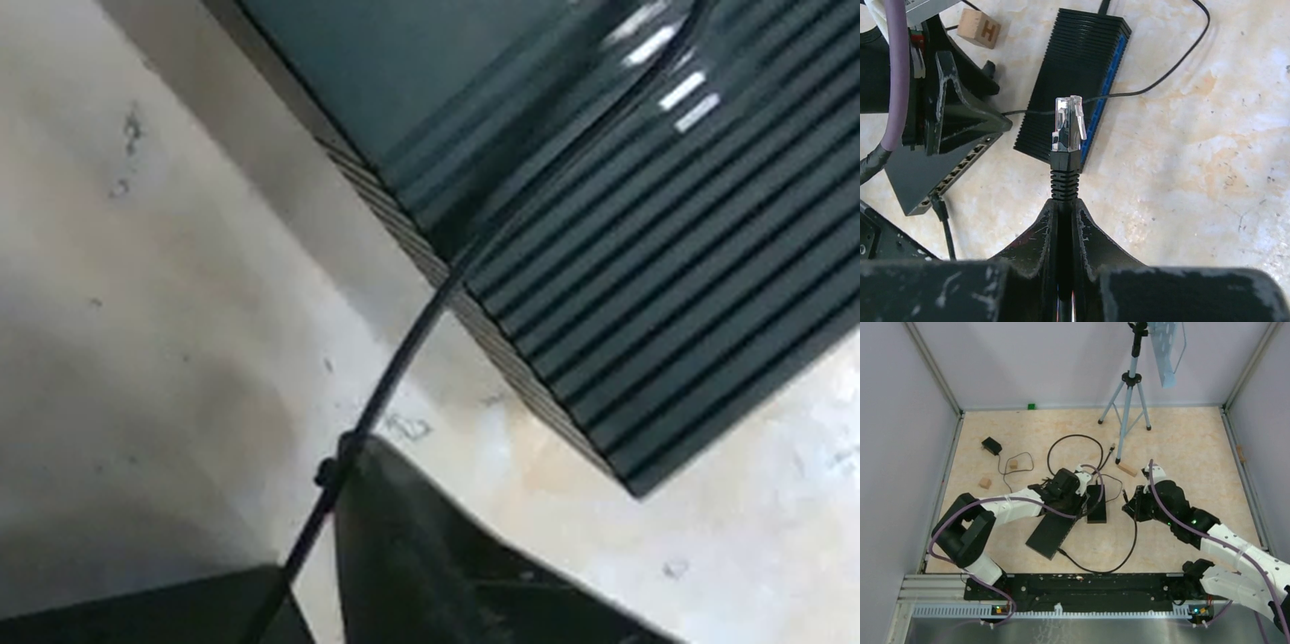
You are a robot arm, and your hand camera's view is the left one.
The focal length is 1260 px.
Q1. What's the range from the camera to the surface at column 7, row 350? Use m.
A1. About 0.146 m.

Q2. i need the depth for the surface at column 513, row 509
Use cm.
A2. The surface at column 513, row 509 sits about 17.7 cm away.

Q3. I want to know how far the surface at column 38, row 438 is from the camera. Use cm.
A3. The surface at column 38, row 438 sits about 15.1 cm away.

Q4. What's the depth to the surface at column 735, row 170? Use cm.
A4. The camera is 13.9 cm from the surface at column 735, row 170.

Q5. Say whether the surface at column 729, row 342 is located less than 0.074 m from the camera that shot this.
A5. no

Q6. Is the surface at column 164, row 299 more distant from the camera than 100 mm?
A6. yes

